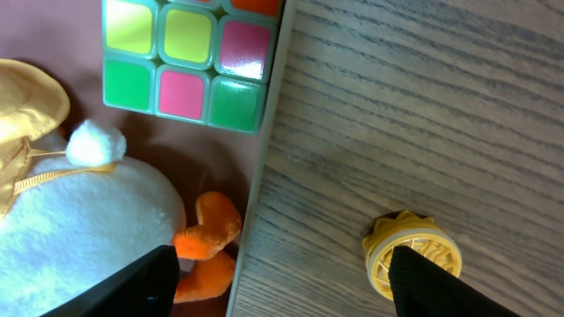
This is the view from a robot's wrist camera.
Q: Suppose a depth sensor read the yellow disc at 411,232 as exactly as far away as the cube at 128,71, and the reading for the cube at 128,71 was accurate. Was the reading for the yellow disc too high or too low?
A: Too low
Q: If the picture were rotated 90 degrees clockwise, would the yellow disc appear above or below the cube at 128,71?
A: Below
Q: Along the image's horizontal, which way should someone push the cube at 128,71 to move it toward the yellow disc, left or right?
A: Right
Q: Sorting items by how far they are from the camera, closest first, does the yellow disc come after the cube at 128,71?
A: Yes
